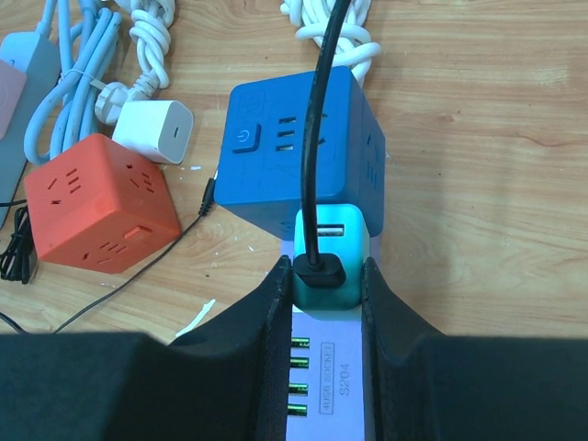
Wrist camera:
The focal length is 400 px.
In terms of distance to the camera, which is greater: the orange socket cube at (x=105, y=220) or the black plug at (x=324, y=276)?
The orange socket cube.
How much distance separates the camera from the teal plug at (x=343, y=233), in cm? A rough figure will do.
14 centimeters.
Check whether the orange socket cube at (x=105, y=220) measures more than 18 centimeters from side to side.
Nope.
